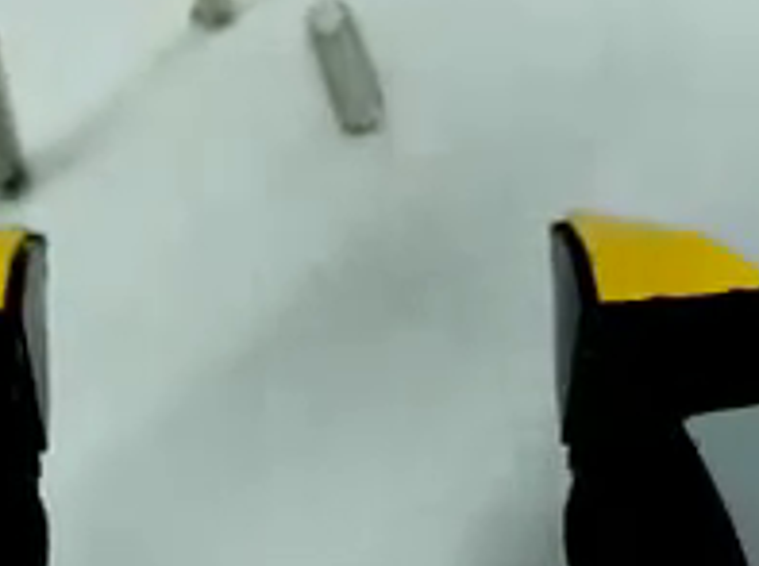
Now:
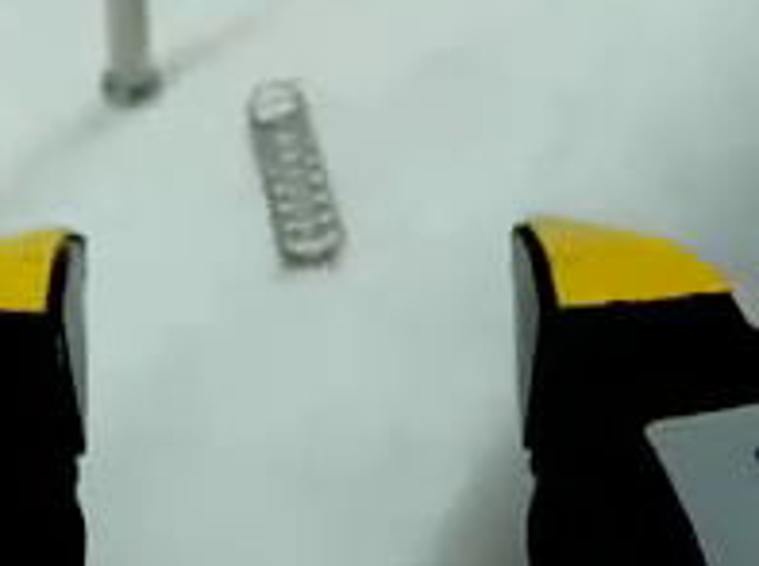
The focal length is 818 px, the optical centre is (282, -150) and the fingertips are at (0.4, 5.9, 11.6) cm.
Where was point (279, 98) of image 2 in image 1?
[331, 12]
